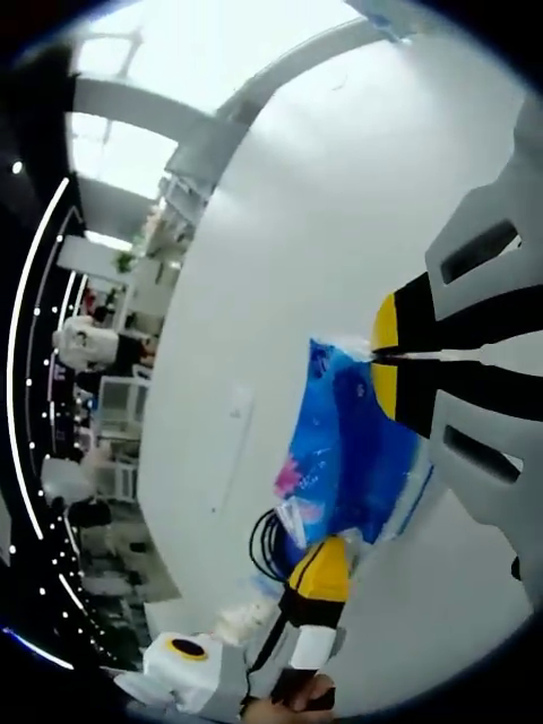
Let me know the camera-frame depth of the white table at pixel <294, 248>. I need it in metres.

0.340 m.

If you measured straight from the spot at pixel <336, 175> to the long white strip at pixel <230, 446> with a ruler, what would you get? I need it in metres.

About 0.476 m apart.

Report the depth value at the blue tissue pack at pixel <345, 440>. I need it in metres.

I'd estimate 0.127 m.

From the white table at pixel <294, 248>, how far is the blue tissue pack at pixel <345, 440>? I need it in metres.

Roughly 0.302 m in a straight line.

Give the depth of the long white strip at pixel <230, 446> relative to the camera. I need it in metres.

Approximately 0.368 m.

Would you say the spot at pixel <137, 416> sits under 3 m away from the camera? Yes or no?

yes

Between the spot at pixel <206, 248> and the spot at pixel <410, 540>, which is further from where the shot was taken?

The spot at pixel <206, 248> is more distant.

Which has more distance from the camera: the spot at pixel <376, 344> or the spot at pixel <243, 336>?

It's the spot at pixel <243, 336>.

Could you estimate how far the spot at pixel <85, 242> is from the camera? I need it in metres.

Approximately 3.496 m.

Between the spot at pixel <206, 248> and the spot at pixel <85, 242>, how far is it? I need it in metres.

Straight line: 5.046 m.

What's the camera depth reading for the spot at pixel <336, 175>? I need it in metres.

Looks like 0.295 m.

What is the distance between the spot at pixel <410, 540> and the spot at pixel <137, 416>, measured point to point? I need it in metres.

~2.387 m

